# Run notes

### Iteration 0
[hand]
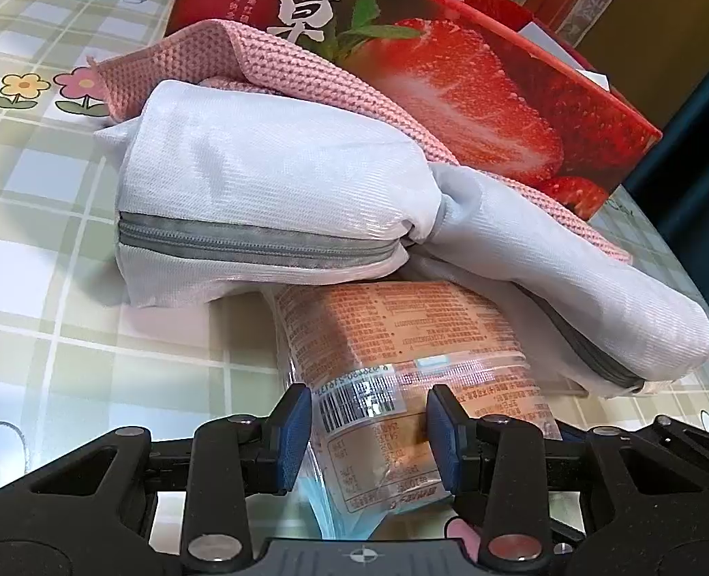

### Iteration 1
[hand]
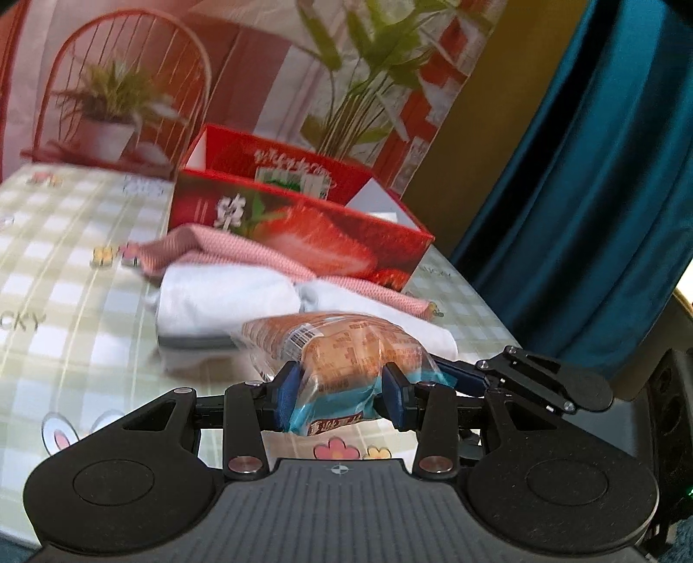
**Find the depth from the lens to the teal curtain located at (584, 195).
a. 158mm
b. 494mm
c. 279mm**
b

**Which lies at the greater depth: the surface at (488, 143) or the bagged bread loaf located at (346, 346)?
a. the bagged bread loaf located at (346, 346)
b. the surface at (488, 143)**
b

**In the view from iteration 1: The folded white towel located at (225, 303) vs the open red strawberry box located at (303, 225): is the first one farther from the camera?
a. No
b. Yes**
a

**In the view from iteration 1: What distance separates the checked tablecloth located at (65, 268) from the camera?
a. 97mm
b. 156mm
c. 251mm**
c

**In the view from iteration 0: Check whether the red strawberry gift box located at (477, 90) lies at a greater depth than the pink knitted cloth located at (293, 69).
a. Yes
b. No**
a

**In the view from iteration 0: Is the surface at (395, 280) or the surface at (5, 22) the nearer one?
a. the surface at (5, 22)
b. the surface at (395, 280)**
b

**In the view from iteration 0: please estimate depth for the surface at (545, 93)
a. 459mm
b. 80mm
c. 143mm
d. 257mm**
d

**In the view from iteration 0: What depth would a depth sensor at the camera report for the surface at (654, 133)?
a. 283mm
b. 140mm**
a

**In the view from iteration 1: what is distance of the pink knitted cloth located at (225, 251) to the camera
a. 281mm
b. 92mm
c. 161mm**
a

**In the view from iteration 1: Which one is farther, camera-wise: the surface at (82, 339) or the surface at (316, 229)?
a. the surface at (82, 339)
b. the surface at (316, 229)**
b

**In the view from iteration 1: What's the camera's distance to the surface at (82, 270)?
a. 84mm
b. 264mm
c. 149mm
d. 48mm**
b

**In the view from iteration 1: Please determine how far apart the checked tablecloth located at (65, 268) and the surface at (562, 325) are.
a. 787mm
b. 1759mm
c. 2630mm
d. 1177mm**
a

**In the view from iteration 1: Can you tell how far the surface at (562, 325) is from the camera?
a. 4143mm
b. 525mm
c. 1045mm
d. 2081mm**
b

